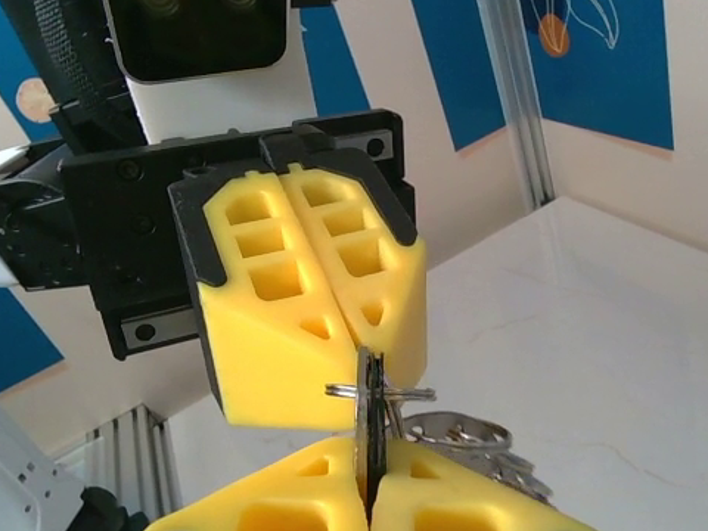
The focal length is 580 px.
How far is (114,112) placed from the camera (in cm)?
22.0

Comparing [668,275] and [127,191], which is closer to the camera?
[127,191]

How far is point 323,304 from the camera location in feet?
0.37

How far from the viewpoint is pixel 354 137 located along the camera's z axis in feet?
0.60

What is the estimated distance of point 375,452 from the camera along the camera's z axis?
82 millimetres

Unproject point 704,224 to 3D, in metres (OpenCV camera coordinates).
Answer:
(0.432, -0.050, 0.701)

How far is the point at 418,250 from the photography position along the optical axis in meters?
0.13

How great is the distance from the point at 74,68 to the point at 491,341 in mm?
598

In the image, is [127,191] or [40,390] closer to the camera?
[127,191]

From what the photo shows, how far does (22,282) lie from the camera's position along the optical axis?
275 mm

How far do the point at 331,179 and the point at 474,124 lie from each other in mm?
810

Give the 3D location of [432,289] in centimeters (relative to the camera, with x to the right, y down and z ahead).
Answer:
(11.6, 3.6, 85.3)

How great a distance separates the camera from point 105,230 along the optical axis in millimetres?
157

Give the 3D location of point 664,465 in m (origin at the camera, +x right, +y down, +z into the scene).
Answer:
(0.278, 0.179, 0.509)

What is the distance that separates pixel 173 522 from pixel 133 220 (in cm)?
10.8

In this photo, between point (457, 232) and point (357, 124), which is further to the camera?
point (457, 232)

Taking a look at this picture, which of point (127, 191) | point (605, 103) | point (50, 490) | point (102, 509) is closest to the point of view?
point (127, 191)

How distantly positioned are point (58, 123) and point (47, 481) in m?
0.39

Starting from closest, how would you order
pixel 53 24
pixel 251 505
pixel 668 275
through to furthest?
pixel 251 505 → pixel 53 24 → pixel 668 275

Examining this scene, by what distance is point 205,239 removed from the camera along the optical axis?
0.408 ft

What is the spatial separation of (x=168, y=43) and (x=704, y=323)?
651 millimetres

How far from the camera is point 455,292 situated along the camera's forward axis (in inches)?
32.61

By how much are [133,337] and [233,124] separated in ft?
0.23
